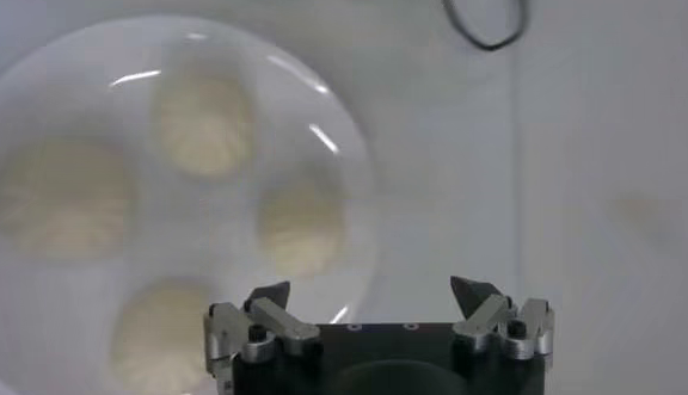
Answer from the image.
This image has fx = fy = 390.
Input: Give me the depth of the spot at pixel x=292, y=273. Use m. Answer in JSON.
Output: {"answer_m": 0.361}
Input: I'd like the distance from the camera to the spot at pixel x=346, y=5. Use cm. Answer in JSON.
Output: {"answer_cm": 39.4}
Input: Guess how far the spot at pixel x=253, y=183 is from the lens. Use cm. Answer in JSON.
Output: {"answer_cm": 34.4}
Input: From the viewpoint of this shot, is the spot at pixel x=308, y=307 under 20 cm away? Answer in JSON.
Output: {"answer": false}
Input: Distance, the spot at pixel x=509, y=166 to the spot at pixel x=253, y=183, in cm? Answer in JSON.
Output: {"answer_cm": 33.4}
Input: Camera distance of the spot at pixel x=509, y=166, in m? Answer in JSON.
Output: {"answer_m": 0.502}
